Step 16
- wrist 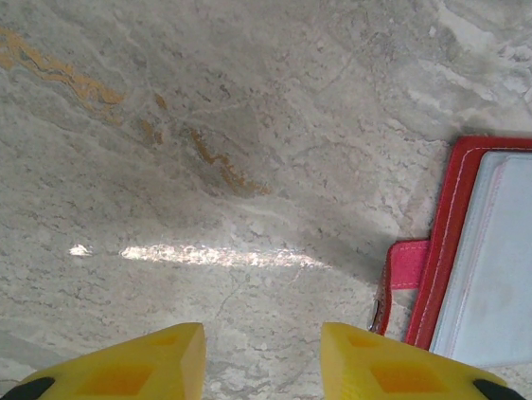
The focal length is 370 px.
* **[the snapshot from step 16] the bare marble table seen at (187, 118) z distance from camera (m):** 0.11
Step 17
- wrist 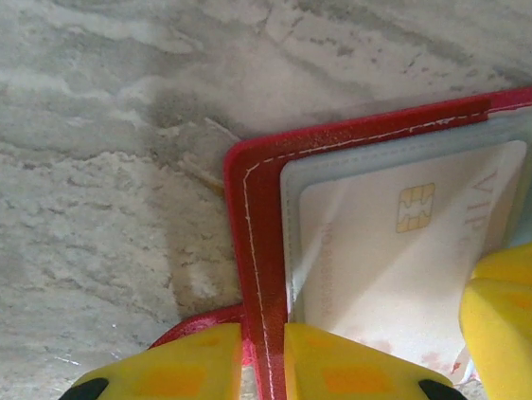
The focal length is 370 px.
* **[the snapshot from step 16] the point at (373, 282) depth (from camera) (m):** 0.15
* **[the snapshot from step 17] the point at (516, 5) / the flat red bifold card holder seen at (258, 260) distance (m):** 0.07
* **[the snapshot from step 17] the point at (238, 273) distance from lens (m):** 0.09
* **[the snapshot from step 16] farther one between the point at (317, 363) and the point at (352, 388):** point at (317, 363)
